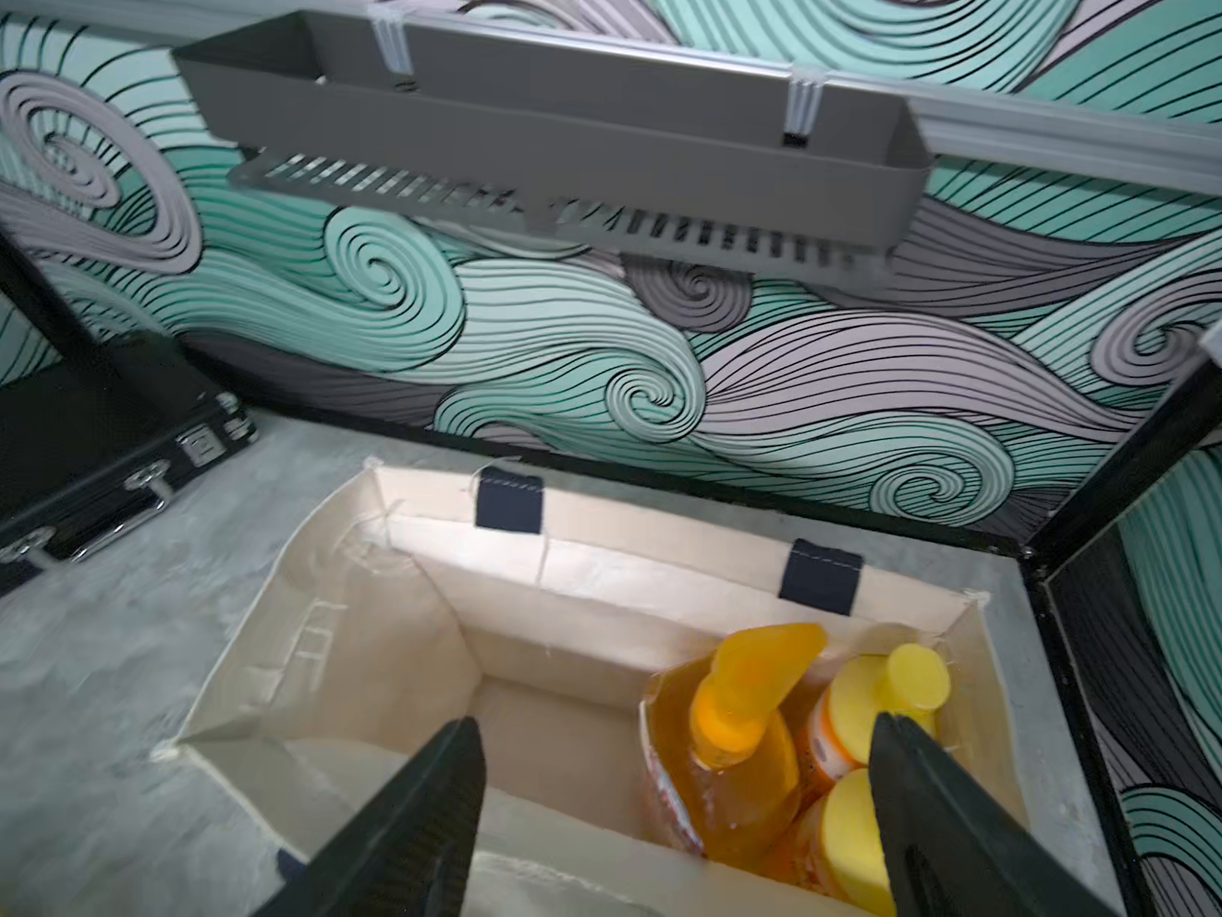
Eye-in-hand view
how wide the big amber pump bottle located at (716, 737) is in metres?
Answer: 0.080
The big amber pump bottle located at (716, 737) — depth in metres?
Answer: 0.239
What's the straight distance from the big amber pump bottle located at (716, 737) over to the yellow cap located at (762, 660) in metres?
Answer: 0.041
